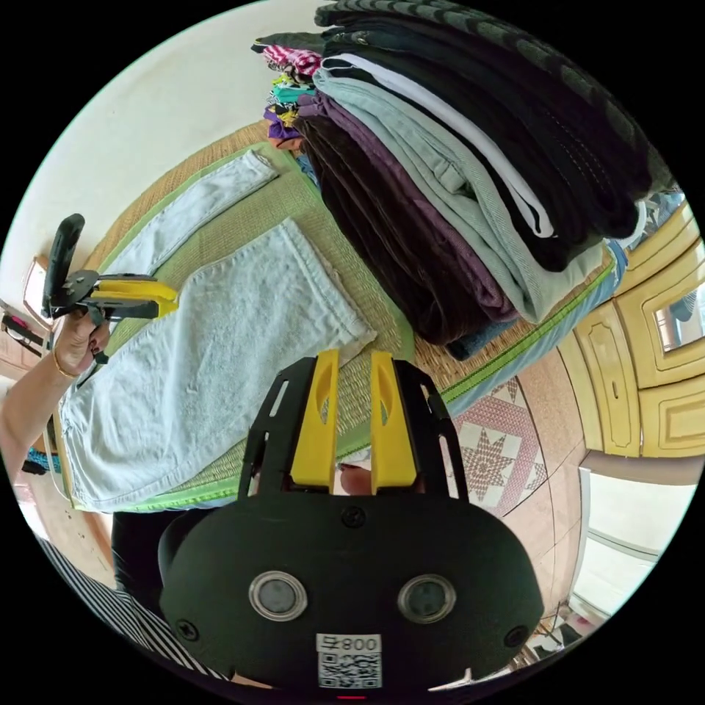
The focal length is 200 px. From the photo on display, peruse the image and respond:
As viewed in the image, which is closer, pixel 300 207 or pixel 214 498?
pixel 214 498

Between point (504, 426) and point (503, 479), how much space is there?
0.624ft

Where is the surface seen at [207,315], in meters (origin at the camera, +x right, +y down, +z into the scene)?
(-0.153, -0.041, 0.176)

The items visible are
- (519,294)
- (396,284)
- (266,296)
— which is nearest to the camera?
(519,294)

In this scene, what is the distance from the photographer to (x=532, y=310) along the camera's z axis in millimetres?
81

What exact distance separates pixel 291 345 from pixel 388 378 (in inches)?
3.90

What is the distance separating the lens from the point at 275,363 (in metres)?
0.162

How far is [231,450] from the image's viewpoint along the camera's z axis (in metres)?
0.151

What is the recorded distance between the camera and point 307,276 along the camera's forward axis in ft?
0.576

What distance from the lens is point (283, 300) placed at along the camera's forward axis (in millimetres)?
173

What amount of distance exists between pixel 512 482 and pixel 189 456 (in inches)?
33.82

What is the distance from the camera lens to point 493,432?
0.548 m

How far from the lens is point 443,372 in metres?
0.154

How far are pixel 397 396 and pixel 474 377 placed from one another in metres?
0.107

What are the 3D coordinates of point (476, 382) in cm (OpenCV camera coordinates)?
(10.0, 2.2, 15.5)

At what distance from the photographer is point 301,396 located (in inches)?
3.29

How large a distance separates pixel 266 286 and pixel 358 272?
3.46 inches

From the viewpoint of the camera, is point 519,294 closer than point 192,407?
Yes

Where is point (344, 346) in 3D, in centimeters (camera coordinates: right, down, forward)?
(-1.0, -0.7, 16.0)

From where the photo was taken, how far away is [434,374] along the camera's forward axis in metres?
0.154

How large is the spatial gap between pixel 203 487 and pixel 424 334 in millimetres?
246

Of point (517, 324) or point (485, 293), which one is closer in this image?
point (485, 293)

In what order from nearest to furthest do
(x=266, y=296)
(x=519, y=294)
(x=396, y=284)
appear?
(x=519, y=294)
(x=396, y=284)
(x=266, y=296)
